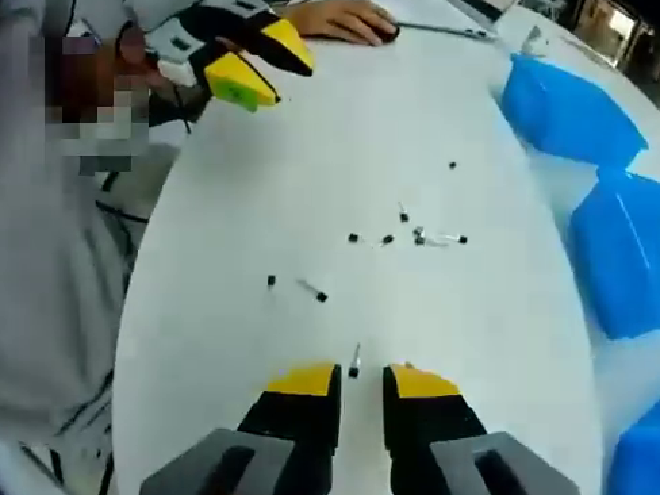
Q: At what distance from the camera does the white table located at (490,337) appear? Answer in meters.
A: About 0.132 m.
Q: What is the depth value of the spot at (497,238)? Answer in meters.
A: 0.161 m from the camera.
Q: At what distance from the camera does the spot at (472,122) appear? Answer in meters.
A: 0.221 m from the camera.
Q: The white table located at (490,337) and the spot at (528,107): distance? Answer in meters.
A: roughly 0.223 m
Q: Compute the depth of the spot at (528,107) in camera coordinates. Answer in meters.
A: About 0.201 m.
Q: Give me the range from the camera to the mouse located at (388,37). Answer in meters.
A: It's about 0.305 m away.
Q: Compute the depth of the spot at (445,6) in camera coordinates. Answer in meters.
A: Estimated at 0.439 m.
